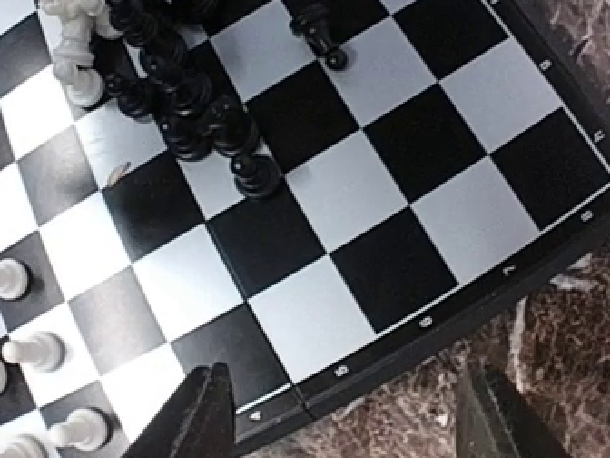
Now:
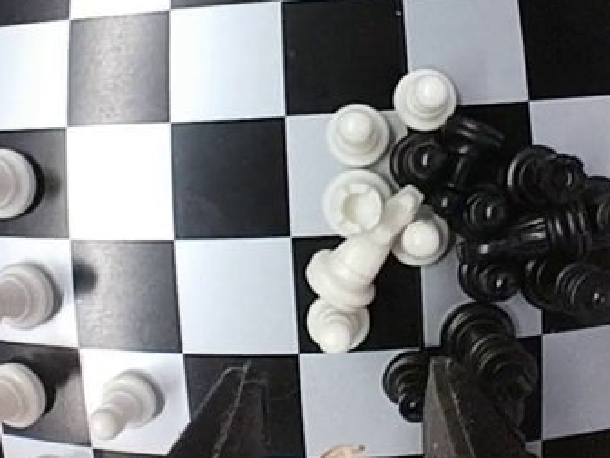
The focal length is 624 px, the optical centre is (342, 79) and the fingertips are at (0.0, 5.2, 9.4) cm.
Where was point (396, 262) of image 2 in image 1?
[102, 39]
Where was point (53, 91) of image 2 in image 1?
out of view
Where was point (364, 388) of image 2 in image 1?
[116, 123]
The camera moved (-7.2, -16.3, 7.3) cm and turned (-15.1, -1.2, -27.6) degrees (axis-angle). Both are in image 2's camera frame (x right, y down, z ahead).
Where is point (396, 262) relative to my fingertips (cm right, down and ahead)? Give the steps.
Match in image 1: (102, 39)
Lens distortion: large, but it mostly cancels out here
Corrected for the turn = (102, 39) rotated by (15.1, 1.2, 27.6) degrees = (188, -240)
Parallax in y = -240 - 262 = -502 px
Pixels from centre = -240 - 79 = -319 px
Depth = (focal length * move down - pixels from centre * move ahead) / parallax = (624 * (-16.3) - (-319) * 7.3) / (-502) = (-10171.2 - (-2328.7)) / (-502) = -7842.5 / (-502) = 15.6 cm
Right of the camera ≈ 1.4 cm
Down from the camera ≈ 4.8 cm
Offset = (right, down, depth) - fingertips = (1.4, 4.8, 15.6) - (0.0, 5.2, 9.4) = (1.4, -0.4, 6.2) cm
Between the fingers? no
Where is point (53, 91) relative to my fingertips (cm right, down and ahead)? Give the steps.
Match in image 1: out of view, so can't triangulate
Depth ≈ 16.6 cm
Right of the camera ≈ -8.3 cm
Down from the camera ≈ 0.4 cm
Offset = (right, down, depth) - fingertips = (-8.3, 0.4, 16.6) - (0.0, 5.2, 9.4) = (-8.3, -4.8, 7.2) cm
Between the fingers? no
